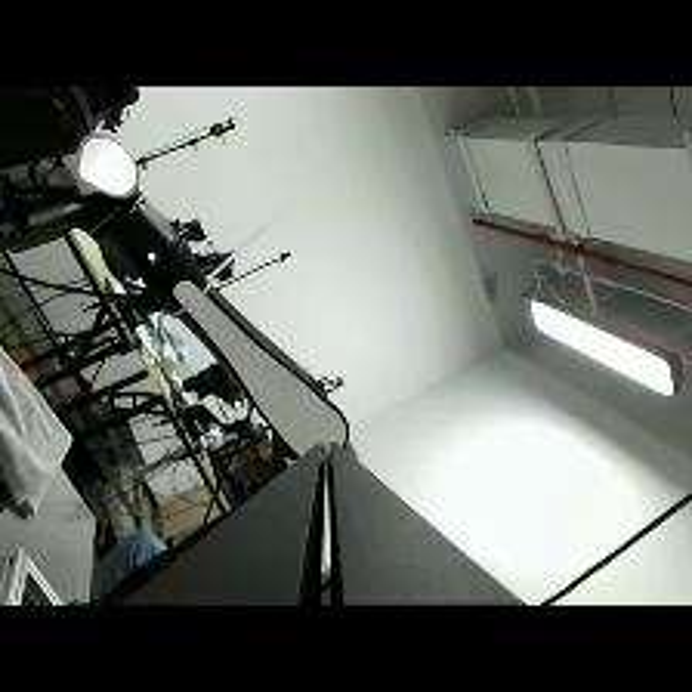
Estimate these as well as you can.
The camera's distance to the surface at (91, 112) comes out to 1.5 m.
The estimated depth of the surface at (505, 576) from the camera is 3.6 m.
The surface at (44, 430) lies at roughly 1.0 m from the camera.
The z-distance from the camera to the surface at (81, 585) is 1.0 m.
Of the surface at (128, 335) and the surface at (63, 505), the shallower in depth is the surface at (63, 505).
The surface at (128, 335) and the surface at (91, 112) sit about 0.9 m from each other.
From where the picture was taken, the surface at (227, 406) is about 2.9 m away.
